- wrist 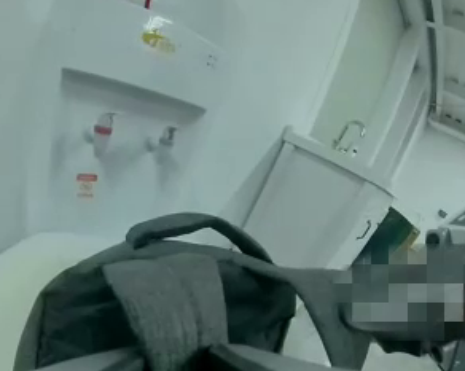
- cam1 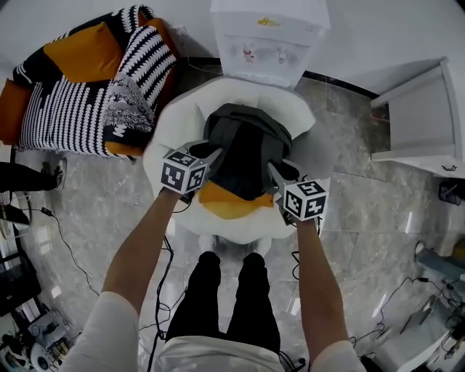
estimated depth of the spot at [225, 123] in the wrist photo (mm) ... 885
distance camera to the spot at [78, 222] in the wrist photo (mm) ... 355
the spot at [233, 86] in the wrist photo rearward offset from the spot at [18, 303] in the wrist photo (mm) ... 653
